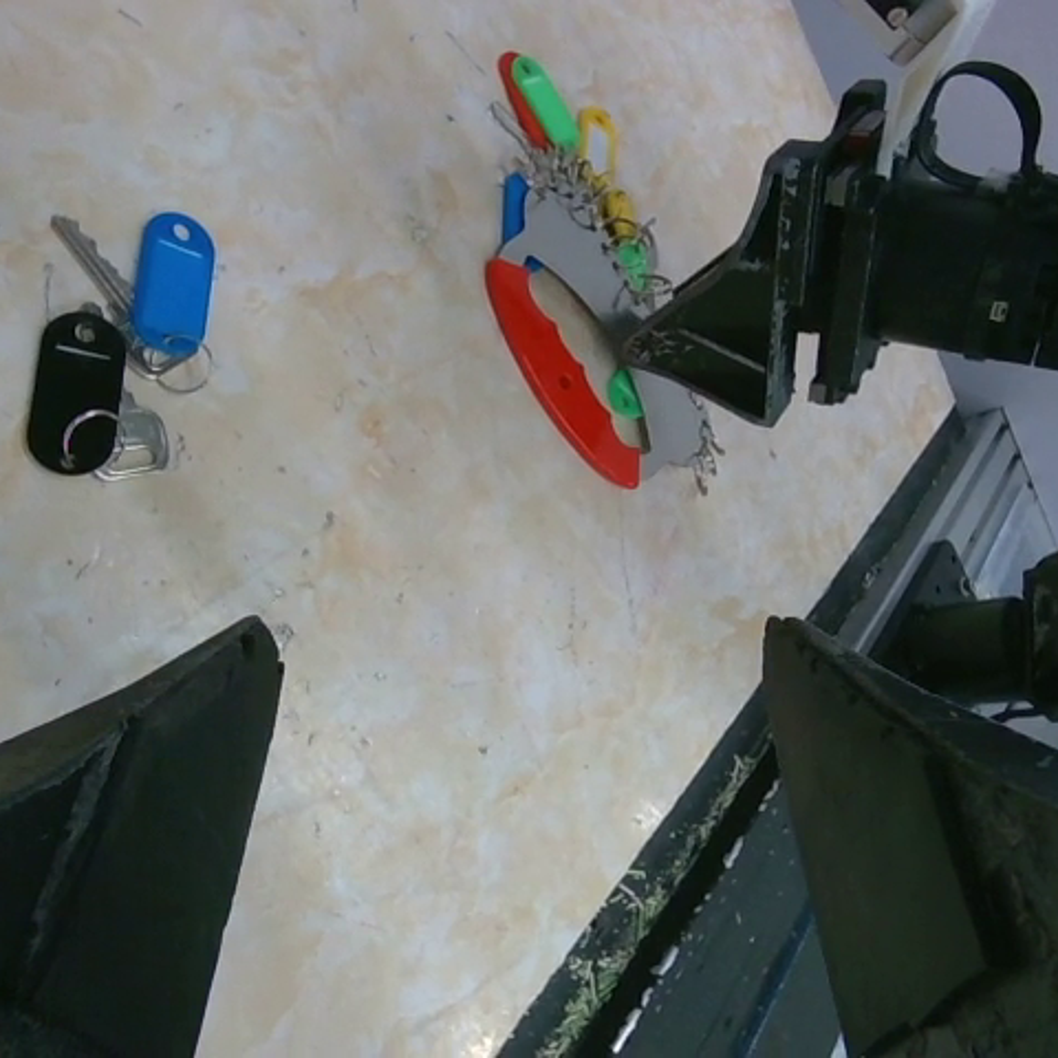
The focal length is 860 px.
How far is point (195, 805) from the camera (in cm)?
11.2
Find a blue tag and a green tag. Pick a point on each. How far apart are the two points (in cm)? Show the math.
Blue tag: pixel (179, 252), depth ~ 27.0 cm
Green tag: pixel (532, 82), depth ~ 40.0 cm
Difference in the image plane ~ 16.7 cm
Depth difference = 40.0 - 27.0 = 13.0 cm
Straight-line distance = sqrt(difference in the image plane**2 + depth difference**2) = sqrt(16.7**2 + 13.0**2) = 21.2 cm
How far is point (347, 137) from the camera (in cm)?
32.7
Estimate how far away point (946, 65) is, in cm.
25.9
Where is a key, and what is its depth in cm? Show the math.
Position in the image: (95, 265)
Edges: (65, 217), (129, 317)
Size in the image = sqrt((129 - 65)**2 + (317 - 217)**2) = 119 px
Real size ~ 3.4 cm
Distance from the camera = focal length * real size / size in the image = 860 * 3.4 / 119 = 24.6 cm
